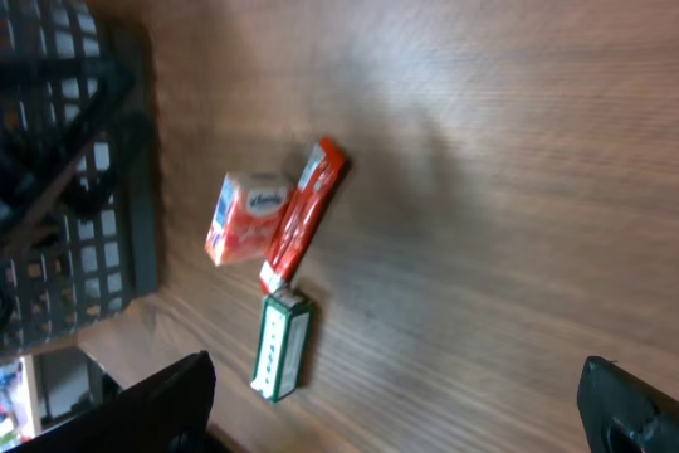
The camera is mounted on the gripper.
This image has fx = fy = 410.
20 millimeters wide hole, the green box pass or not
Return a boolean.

false

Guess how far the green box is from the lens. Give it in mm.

~321 millimeters

